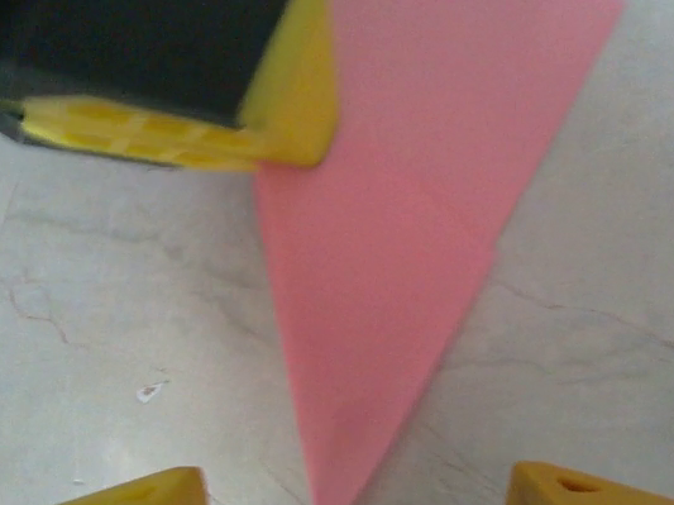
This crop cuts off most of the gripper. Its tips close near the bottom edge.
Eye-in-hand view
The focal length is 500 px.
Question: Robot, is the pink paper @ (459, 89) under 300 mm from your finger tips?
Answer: yep

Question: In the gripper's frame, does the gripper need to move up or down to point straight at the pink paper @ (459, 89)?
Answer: up

